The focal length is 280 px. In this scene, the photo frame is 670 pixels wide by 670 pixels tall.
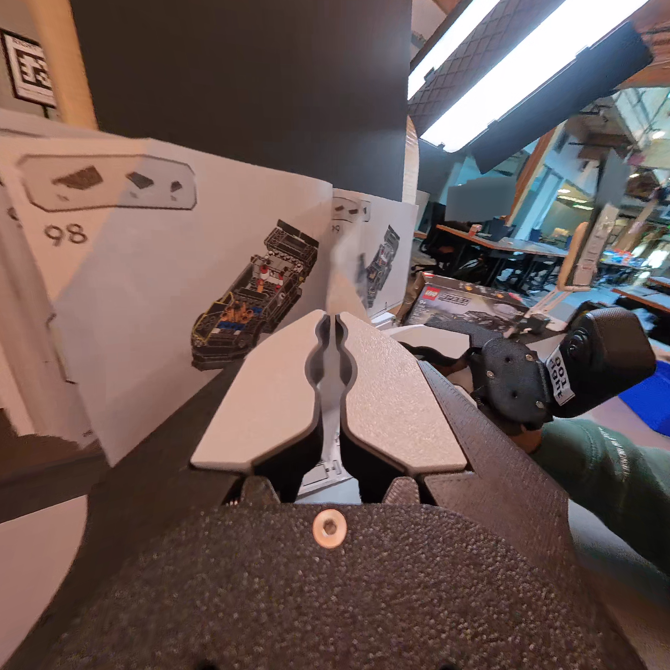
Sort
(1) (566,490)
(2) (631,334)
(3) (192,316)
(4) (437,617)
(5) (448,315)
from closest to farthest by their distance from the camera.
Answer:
(4) (437,617) → (3) (192,316) → (2) (631,334) → (1) (566,490) → (5) (448,315)

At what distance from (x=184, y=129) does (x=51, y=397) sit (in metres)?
0.131

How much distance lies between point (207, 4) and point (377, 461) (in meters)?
0.212

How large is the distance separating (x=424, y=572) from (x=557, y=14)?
558 millimetres

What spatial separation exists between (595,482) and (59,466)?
20.02 inches

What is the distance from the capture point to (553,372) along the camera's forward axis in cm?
22.1

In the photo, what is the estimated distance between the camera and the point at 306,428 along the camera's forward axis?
0.233 feet

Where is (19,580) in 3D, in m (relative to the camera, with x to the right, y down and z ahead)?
(-0.223, 0.173, 0.198)

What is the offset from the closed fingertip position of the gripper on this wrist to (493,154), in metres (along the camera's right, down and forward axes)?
(0.297, -0.325, 0.379)

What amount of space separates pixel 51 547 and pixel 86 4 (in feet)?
1.092

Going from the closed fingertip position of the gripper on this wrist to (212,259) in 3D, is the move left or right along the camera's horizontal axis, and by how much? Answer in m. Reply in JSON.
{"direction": "left", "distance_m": 0.057}

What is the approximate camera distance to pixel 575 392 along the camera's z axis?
0.192 metres

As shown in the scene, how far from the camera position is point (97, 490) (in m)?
0.240

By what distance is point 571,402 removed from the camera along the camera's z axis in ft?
0.668

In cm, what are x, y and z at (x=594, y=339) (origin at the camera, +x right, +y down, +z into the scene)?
(15.4, 0.3, 16.7)

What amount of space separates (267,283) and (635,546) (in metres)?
0.426

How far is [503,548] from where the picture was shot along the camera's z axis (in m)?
0.047

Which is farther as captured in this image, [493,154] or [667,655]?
[493,154]

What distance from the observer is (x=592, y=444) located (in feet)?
0.887

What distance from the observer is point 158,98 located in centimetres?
12.7

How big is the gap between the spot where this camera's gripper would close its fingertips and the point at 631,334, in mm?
170

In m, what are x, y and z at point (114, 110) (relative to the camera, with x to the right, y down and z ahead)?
(-0.092, -0.094, 0.118)

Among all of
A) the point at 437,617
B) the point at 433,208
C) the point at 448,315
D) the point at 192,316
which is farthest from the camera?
the point at 433,208

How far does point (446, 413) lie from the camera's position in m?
0.076

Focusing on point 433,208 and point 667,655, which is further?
point 433,208

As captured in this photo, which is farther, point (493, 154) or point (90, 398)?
point (493, 154)

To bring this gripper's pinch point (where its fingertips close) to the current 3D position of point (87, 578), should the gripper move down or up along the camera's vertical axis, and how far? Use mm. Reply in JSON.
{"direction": "down", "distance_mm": 49}
